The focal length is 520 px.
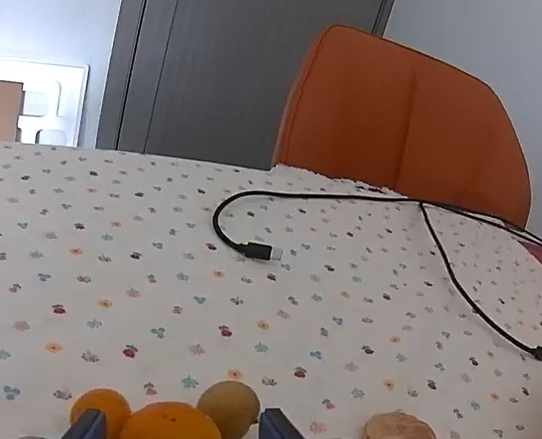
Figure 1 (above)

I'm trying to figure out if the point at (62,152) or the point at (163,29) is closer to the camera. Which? The point at (62,152) is closer.
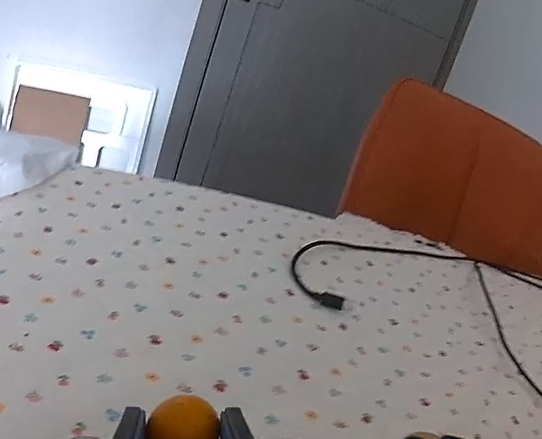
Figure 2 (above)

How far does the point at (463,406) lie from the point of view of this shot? Estimated at 325 mm.
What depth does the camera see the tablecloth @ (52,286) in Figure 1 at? Roughly 262 mm from the viewpoint.
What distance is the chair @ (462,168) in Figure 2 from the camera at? Depth: 801 mm.
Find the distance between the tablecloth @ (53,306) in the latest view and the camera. Somewhere near 271 mm.
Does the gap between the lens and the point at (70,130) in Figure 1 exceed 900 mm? Yes
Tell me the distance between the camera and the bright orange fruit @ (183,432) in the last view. 123 mm, roughly.
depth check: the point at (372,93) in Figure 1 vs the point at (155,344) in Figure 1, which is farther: The point at (372,93) in Figure 1 sits farther back.
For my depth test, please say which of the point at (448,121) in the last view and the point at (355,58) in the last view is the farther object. The point at (355,58) in the last view, by depth.
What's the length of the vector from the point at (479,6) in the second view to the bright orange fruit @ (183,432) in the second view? Around 1892 mm, point to point.
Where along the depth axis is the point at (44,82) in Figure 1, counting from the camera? That's 1479 mm.
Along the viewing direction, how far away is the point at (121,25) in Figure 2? 1507 mm from the camera.
